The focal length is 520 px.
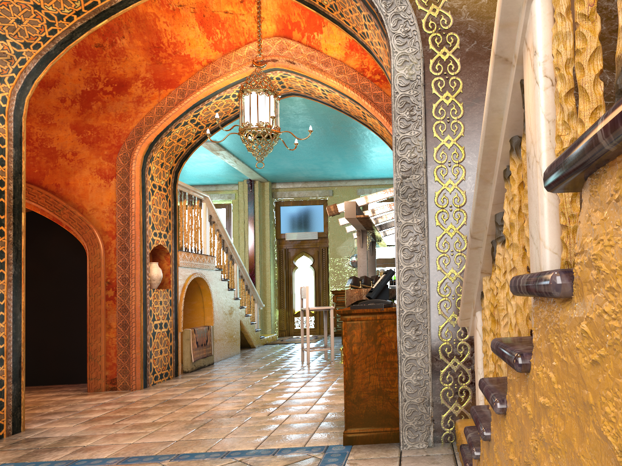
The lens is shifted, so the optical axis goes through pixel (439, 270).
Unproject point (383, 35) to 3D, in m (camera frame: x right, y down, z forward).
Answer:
(-0.45, -1.90, 4.18)

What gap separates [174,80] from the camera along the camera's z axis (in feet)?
23.4

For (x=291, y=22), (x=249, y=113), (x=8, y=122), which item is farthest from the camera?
(x=291, y=22)

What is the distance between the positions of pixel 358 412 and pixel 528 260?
2805 mm

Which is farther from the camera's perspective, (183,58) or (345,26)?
(183,58)

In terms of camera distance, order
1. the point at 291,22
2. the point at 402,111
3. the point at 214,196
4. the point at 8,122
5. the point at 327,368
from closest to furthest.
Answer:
the point at 402,111, the point at 8,122, the point at 291,22, the point at 327,368, the point at 214,196

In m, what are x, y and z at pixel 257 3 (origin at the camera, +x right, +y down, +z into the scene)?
(-2.23, -3.25, 6.30)

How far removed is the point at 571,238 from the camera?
1177mm

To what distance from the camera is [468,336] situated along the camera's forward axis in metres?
3.94

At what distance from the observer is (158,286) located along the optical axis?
7.56 m

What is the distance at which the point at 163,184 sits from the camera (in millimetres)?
7748

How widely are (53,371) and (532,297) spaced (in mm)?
8728

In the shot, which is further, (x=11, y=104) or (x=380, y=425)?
(x=11, y=104)

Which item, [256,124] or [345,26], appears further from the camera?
[256,124]

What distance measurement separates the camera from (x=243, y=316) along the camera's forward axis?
11.2m

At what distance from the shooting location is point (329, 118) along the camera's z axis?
9.59 meters

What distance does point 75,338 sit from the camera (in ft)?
25.3

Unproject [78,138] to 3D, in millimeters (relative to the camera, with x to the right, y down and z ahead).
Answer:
(-4890, -1798, 7040)

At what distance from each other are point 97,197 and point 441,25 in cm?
559

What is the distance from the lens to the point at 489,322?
8.14ft

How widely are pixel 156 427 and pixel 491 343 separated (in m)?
4.35

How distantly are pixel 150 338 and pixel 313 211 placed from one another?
27.1ft

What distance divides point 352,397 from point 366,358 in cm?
31
